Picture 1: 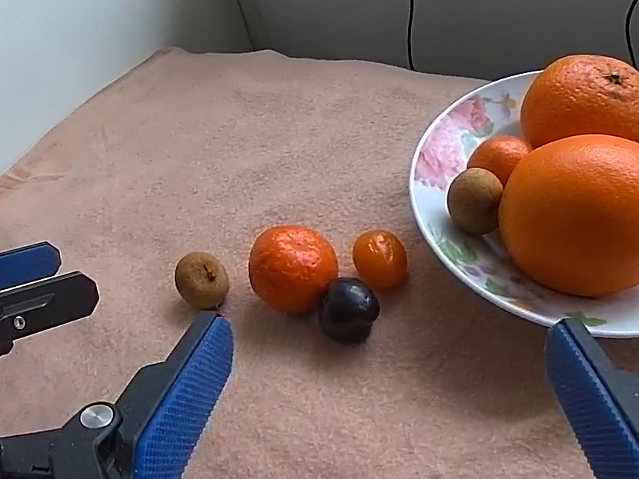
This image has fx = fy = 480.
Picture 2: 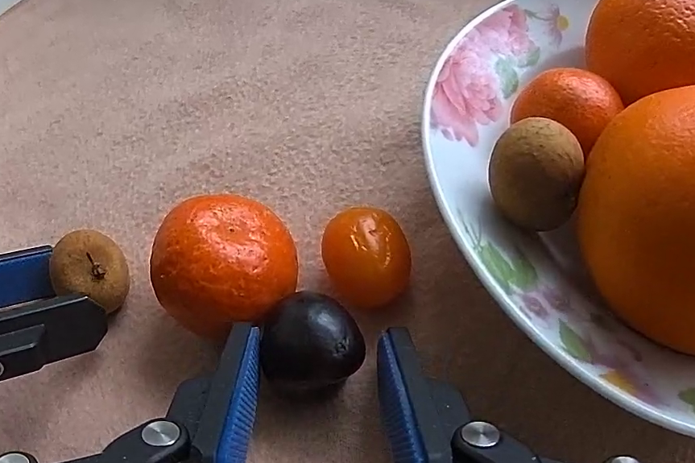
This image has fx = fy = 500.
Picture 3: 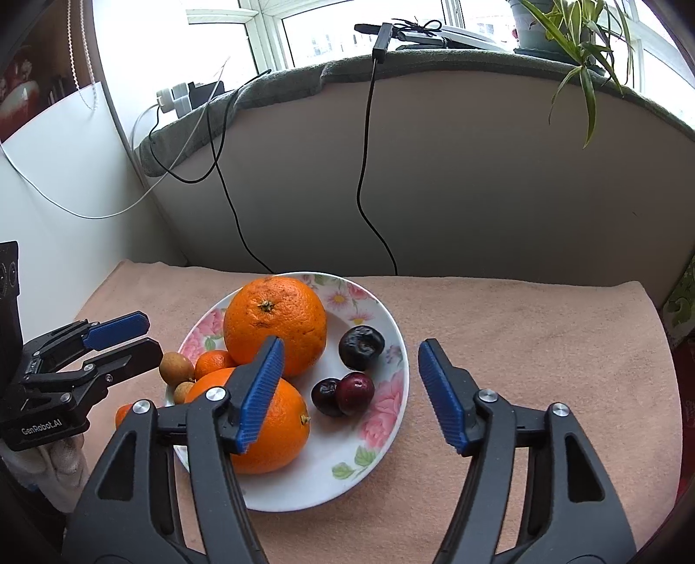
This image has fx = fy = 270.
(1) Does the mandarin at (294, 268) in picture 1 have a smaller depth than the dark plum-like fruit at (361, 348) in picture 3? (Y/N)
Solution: N
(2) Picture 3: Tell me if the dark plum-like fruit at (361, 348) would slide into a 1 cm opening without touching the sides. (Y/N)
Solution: N
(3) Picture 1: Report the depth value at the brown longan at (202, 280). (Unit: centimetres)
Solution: 21.1
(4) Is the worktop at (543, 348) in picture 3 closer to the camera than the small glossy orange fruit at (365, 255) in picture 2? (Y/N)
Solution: N
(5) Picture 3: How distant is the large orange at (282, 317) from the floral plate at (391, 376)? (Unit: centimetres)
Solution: 7.2
